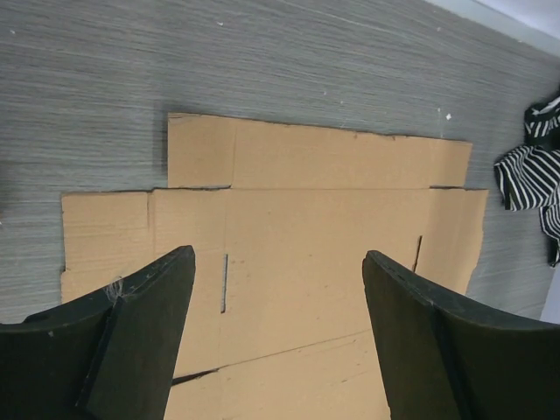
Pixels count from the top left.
Please tell me the depth of the spot at 137,291 as seen from the camera. In cm, please. Format: JSON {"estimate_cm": 9.4}
what is distance of the spot at 73,232 to the camera
In cm, please. Format: JSON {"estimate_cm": 24.9}
The spot at 115,75 closer than the spot at 236,159? Format: JSON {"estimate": true}
Based on this photo, what's the distance between the spot at 236,159 and the spot at 161,142 in cm? Format: JSON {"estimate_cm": 6.3}
